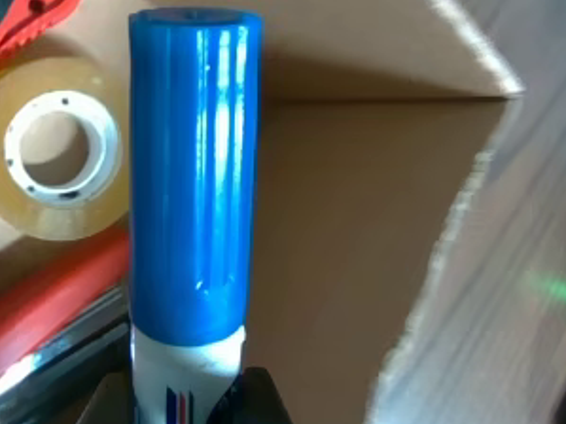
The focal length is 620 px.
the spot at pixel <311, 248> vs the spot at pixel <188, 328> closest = the spot at pixel <188, 328>
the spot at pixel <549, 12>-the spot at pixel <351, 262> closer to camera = the spot at pixel <351, 262>
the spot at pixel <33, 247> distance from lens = 187 mm
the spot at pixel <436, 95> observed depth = 179 mm
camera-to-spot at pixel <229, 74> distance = 66 mm
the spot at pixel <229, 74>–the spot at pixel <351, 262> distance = 113 mm
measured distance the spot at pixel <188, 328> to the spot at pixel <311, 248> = 114 mm
